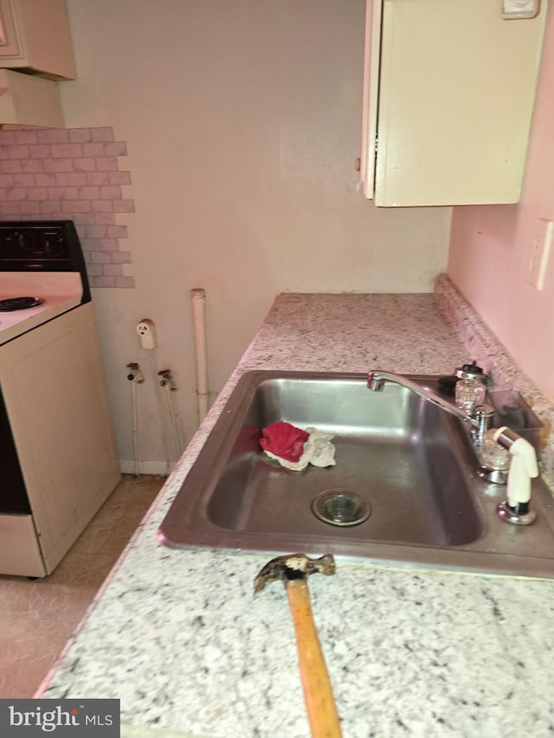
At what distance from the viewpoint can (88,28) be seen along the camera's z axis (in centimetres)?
198

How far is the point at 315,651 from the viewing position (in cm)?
55

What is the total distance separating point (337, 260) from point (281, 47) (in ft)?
2.67

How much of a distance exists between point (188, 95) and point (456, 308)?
1324 millimetres

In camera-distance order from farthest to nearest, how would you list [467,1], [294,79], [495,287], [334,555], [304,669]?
1. [294,79]
2. [495,287]
3. [467,1]
4. [334,555]
5. [304,669]

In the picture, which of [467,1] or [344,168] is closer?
[467,1]

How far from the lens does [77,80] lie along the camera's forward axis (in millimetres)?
2047

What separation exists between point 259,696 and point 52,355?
1765mm

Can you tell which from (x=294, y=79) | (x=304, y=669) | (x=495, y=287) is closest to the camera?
(x=304, y=669)

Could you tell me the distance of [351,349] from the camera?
150 centimetres

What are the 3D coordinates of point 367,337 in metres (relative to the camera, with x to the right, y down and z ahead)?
(0.28, -0.10, 1.61)

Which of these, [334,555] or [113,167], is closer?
[334,555]

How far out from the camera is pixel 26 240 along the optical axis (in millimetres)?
2188

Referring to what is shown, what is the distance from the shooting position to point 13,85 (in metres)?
1.79

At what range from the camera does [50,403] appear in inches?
79.0

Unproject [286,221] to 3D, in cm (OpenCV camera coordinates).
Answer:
(4, -61, 212)

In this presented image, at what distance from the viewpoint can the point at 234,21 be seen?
189 cm

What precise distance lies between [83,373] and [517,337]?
177cm

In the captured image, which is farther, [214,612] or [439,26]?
[439,26]

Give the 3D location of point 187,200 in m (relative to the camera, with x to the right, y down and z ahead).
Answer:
(-0.38, -0.71, 2.15)

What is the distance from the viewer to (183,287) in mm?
2291

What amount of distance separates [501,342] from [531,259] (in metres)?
0.26

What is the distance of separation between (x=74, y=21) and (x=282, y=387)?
175 centimetres
